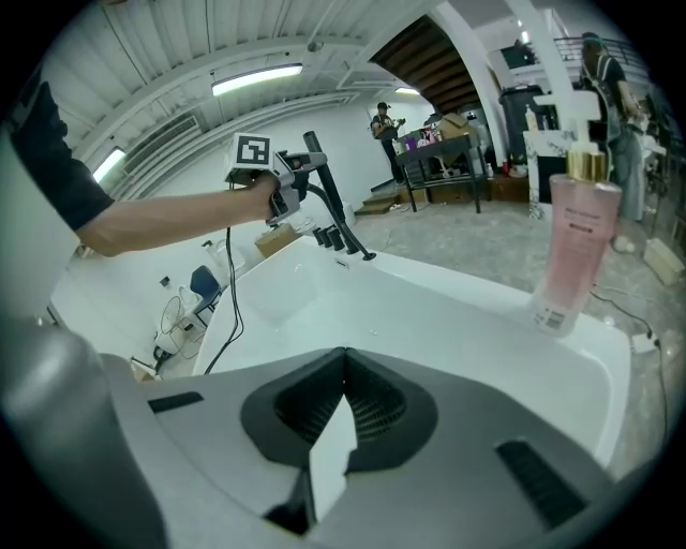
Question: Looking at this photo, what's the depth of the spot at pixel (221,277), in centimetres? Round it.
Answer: 255cm

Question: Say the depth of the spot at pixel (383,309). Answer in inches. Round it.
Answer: 20in

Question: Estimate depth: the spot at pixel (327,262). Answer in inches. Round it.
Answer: 30in

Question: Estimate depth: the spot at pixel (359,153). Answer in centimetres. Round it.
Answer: 319cm

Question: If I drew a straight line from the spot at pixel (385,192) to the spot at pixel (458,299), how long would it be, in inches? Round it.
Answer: 138in

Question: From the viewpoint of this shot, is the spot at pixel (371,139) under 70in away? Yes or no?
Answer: No

